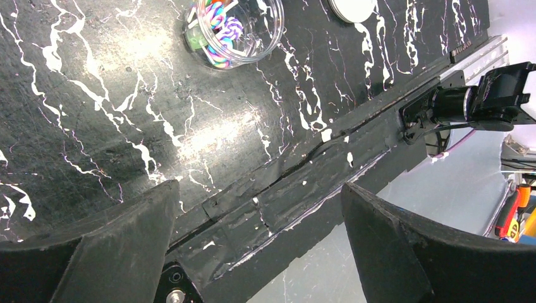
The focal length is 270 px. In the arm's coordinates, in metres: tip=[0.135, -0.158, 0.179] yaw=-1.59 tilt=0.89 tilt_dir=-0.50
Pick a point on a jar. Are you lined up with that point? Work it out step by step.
Jar: pixel (233, 28)
Spot straight below the gripper: (182, 155)
Offset right in the image ≈ 0.053 m
Offset up in the image ≈ 0.135 m
Image right, in the arm's axes = (cos(yaw), sin(yaw)) = (cos(-1.59), sin(-1.59)) = (-0.019, -1.000)
Image up, in the arm's axes = (-sin(yaw), cos(yaw)) = (1.000, -0.019)
Move = offset right × image right + offset up × image up = 0.053 × (-0.019, -1.000) + 0.135 × (1.000, -0.019) = (0.134, -0.056) m
Goal = tip + move = (0.135, -0.158) + (0.134, -0.056) = (0.269, -0.214) m
Distance to move = √(0.134² + (-0.056)²) = 0.145 m
Lined up (within 0.02 m)? 0.145 ≥ 0.02, so no
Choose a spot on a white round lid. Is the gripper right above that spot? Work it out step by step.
White round lid: pixel (354, 14)
Spot straight below the gripper: (182, 155)
Offset right in the image ≈ 0.238 m
Offset up in the image ≈ 0.186 m
Image right, in the arm's axes = (cos(yaw), sin(yaw)) = (cos(-1.59), sin(-1.59)) = (-0.019, -1.000)
Image up, in the arm's axes = (-sin(yaw), cos(yaw)) = (1.000, -0.019)
Move = offset right × image right + offset up × image up = 0.238 × (-0.019, -1.000) + 0.186 × (1.000, -0.019) = (0.181, -0.242) m
Goal = tip + move = (0.135, -0.158) + (0.181, -0.242) = (0.316, -0.400) m
Distance to move = √(0.181² + (-0.242)²) = 0.302 m
Lined up (within 0.02 m)? 0.302 ≥ 0.02, so no
